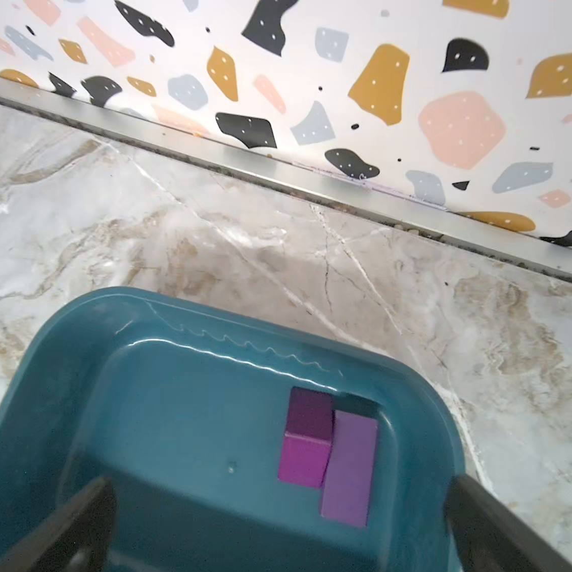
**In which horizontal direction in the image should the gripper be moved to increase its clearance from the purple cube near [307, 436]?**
Left.

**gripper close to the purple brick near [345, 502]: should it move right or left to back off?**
Left.

